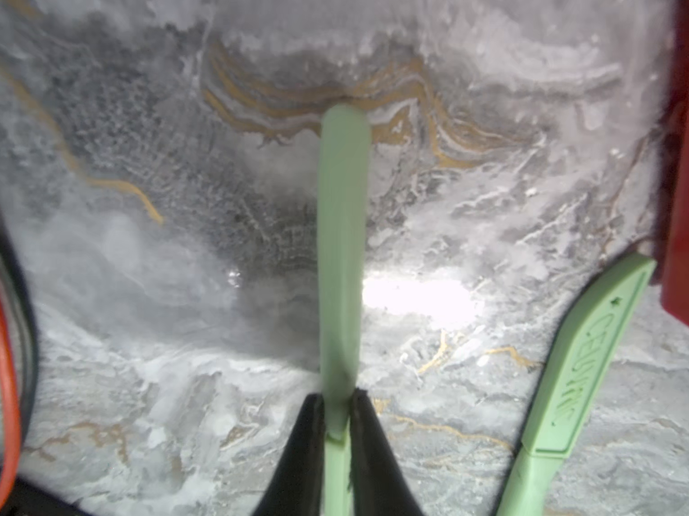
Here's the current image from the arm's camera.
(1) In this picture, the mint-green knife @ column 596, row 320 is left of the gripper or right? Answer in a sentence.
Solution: Horizontally, the mint-green knife @ column 596, row 320 is offset from the gripper to the right.
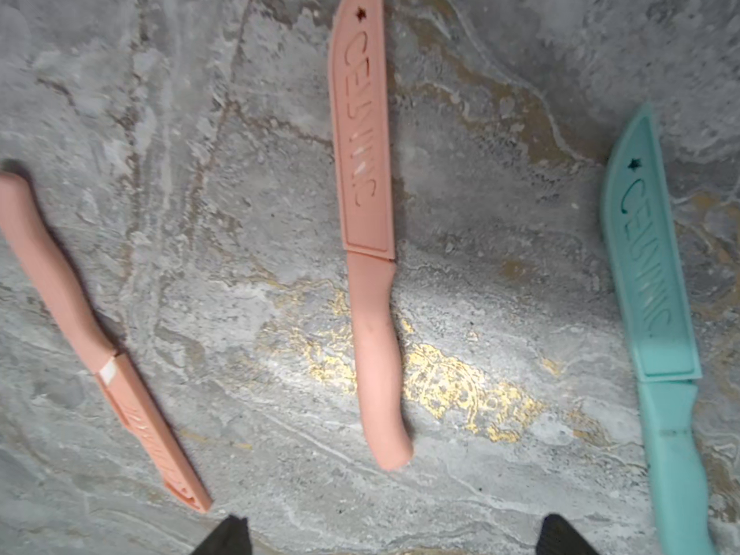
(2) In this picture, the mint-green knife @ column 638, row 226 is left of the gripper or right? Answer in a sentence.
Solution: Horizontally, the mint-green knife @ column 638, row 226 is offset from the gripper to the right.
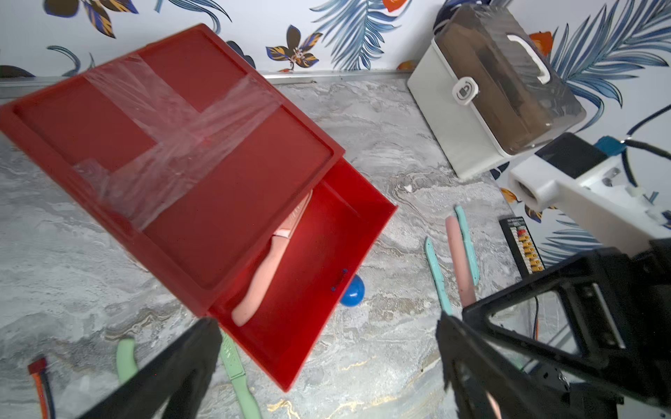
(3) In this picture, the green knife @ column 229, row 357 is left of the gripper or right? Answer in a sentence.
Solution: Horizontally, the green knife @ column 229, row 357 is offset from the gripper to the left.
